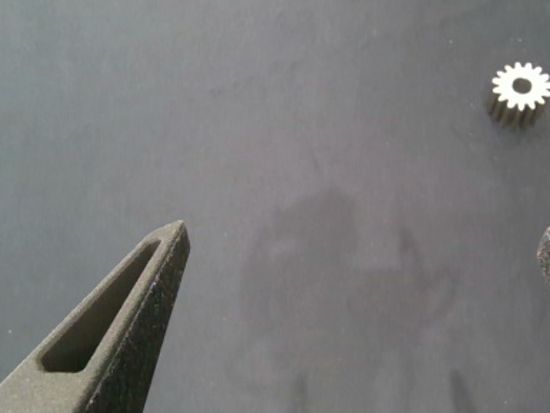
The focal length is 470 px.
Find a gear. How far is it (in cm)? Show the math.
Location: (520, 90)
Endpoints: (516, 125), (525, 63)
Apparent size = sqrt((525 - 516)^2 + (125 - 63)^2) = 63 px
True size ≈ 4.6 cm
Depth = focal length * true size / apparent size = 470 * 4.6 / 63 = 34.3 cm
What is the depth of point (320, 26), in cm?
41.0
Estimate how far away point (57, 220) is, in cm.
37.6
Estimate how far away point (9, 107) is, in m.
0.418
